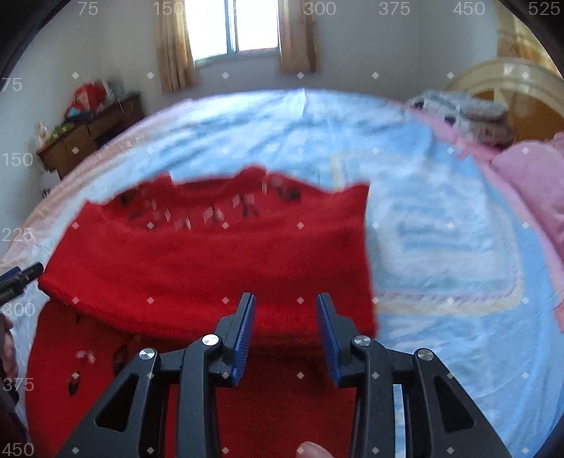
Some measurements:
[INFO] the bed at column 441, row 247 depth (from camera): 19.1 centimetres.
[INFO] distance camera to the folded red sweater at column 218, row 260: 17.2 centimetres.
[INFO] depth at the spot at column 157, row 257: 18.0 centimetres.
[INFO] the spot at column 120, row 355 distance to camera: 11.9 centimetres.
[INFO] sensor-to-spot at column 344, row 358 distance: 7.0 centimetres.
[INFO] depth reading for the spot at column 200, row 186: 26.2 centimetres.
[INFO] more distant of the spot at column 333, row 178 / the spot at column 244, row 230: The spot at column 333, row 178.
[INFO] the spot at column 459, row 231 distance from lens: 20.3 centimetres.
